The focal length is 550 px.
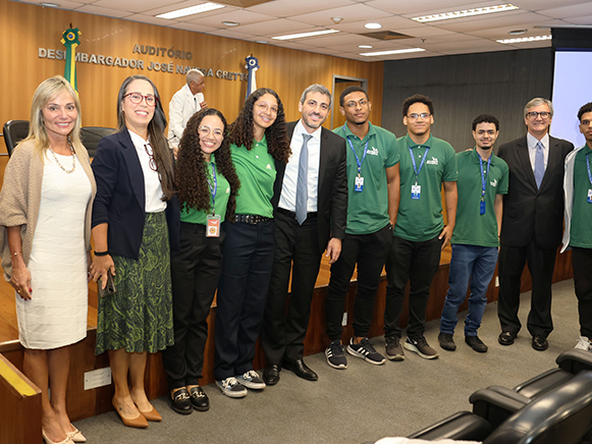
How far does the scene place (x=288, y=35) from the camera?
28.1 feet

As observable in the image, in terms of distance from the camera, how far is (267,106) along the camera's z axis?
2.74 m

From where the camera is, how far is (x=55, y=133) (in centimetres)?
221

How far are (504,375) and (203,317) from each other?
1.93 meters

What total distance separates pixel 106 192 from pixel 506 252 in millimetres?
2774

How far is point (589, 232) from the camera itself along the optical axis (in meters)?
3.55

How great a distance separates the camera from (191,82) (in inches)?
258

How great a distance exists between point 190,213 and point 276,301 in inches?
31.5

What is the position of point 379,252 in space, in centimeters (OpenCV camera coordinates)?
(51, 18, 335)

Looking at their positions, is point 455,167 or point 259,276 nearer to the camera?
point 259,276

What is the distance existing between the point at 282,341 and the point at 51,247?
1459 millimetres

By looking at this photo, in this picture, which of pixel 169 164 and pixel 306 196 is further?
pixel 306 196

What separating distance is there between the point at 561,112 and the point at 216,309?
513cm

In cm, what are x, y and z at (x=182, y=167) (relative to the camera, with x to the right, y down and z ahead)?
(-52, -25, 256)

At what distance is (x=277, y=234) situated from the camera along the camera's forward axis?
2.97 meters

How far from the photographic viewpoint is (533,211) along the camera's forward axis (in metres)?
3.70

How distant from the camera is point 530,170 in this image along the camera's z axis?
3.72 metres

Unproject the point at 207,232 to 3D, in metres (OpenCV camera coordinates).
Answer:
(-0.42, 0.05, 2.61)

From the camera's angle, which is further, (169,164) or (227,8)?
(227,8)

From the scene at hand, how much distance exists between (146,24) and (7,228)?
6584 millimetres

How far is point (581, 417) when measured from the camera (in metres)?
1.15

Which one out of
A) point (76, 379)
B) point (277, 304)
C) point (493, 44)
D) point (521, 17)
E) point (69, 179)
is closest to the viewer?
point (69, 179)

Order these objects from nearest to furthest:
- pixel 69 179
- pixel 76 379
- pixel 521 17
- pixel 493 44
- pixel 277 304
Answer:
pixel 69 179 < pixel 76 379 < pixel 277 304 < pixel 521 17 < pixel 493 44
